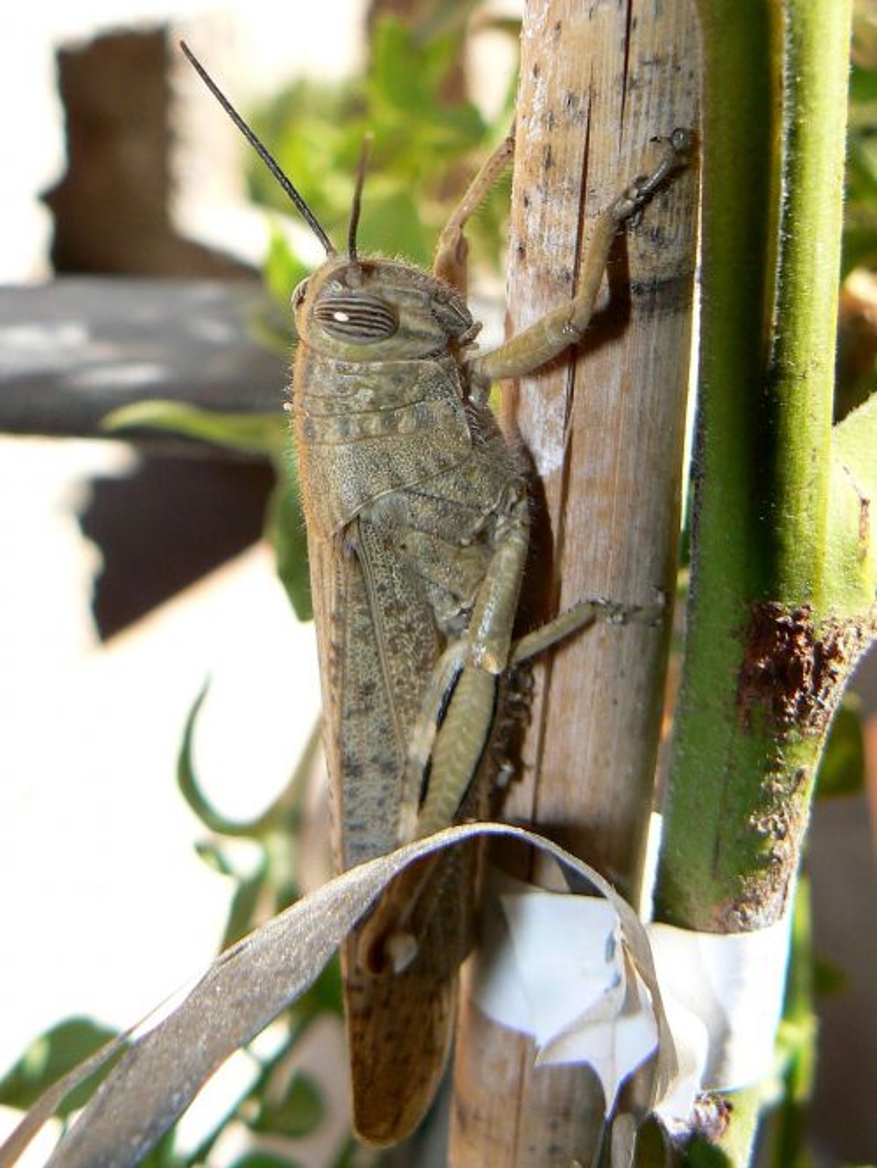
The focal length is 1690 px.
[request] The mottled brown insect located at (416, 598): how long? I need it in inches. Digits only.
[reply] 2.5
[request] Measure the width of the plastic tie on stake located at (620, 1000) from the image. I need it in inches. Digits only.
[reply] 0.4
